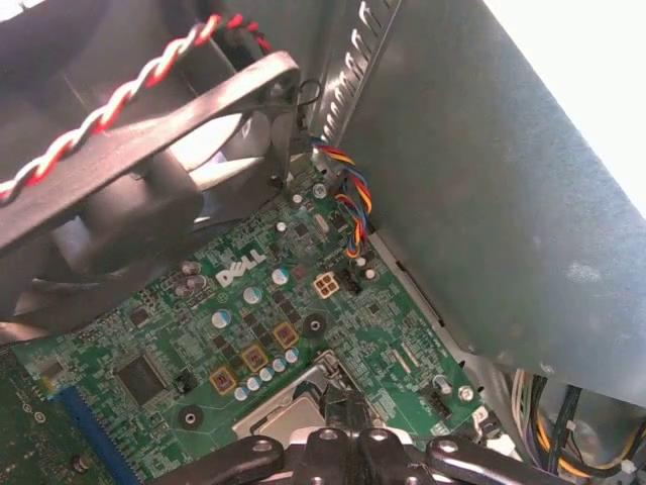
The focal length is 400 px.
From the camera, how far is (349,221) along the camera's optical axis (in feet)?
0.713

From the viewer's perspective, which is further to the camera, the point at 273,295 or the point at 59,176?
the point at 273,295

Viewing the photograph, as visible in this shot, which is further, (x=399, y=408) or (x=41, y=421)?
(x=399, y=408)

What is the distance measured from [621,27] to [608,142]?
2.4 centimetres

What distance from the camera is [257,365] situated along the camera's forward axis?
0.197 metres

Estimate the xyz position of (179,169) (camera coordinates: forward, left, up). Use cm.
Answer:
(10.5, 3.8, 2.1)

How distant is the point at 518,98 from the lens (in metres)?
0.087

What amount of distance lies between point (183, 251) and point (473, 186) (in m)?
0.107

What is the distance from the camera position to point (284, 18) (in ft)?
0.392

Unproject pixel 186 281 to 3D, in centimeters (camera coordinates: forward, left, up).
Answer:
(19.1, 6.6, -1.6)

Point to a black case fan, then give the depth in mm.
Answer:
(151,152), 65 mm

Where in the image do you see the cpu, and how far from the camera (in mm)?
(290, 422), 195 mm

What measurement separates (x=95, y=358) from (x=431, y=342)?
0.562 feet

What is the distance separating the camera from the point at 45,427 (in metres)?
0.161

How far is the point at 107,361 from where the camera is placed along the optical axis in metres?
0.194

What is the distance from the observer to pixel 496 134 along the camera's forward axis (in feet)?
0.326

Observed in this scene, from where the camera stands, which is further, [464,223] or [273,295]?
[273,295]

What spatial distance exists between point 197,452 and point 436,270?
0.479 feet

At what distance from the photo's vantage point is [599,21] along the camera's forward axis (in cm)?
7.9
